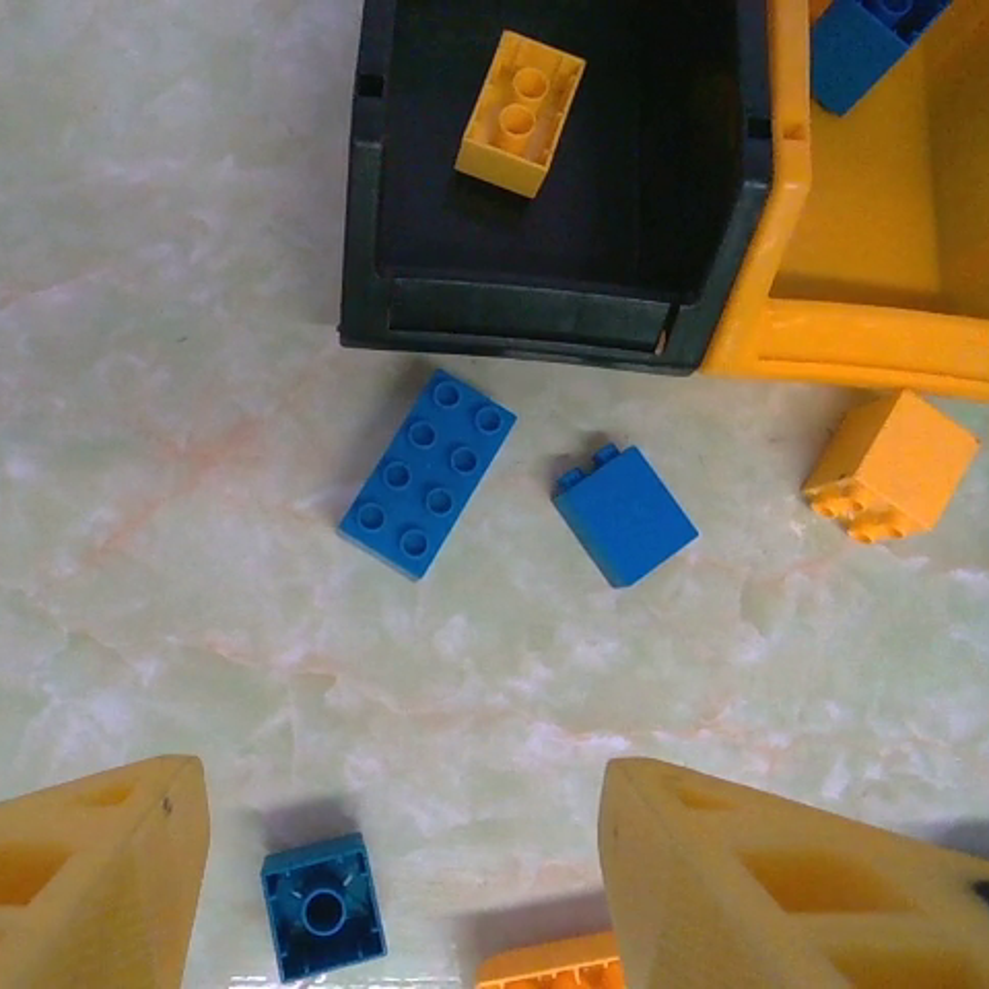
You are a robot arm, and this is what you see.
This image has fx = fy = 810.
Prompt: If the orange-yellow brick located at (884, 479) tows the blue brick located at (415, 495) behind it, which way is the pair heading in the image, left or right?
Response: Right

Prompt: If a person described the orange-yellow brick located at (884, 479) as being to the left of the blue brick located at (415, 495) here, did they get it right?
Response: No

